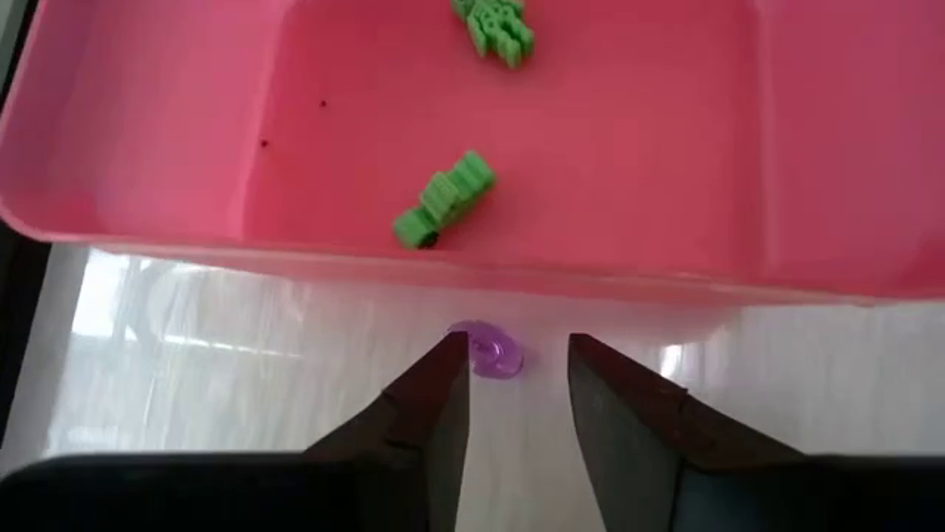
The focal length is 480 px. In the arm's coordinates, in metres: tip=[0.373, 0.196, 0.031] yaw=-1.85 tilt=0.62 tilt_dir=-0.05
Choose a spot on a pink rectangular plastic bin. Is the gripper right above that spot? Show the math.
Pink rectangular plastic bin: at (706, 138)
Spot straight below the gripper: (529, 362)
Gap right in the image ≈ 0.057 m
Gap up in the image ≈ 0.066 m
Image right, in the arm's axes = (cos(yaw), sin(yaw)) = (cos(-1.85), sin(-1.85)) = (-0.276, -0.961)
Image up, in the arm's axes = (-sin(yaw), cos(yaw)) = (0.961, -0.276)
Move = gap right × image right + gap up × image up = 0.057 × (-0.276, -0.961) + 0.066 × (0.961, -0.276) = (0.048, -0.073) m
Goal = tip + move = (0.373, 0.196) + (0.048, -0.073) = (0.421, 0.123) m
Distance to move = √(0.048² + (-0.073)²) = 0.087 m
Lined up (within 0.02 m)? 0.087 ≥ 0.02, so no
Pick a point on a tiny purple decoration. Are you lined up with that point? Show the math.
Tiny purple decoration: at (496, 361)
Spot straight below the gripper: (529, 362)
Gap right in the image ≈ -0.009 m
Gap up in the image ≈ -0.001 m
Image right, in the arm's axes = (cos(yaw), sin(yaw)) = (cos(-1.85), sin(-1.85)) = (-0.276, -0.961)
Image up, in the arm's axes = (-sin(yaw), cos(yaw)) = (0.961, -0.276)
Move = gap right × image right + gap up × image up = -0.009 × (-0.276, -0.961) + (-0.001) × (0.961, -0.276) = (0.002, 0.009) m
Goal = tip + move = (0.373, 0.196) + (0.002, 0.009) = (0.375, 0.205) m
Distance to move = √(0.002² + 0.009²) = 0.009 m
Lined up (within 0.02 m)? 0.009 < 0.02, so yes
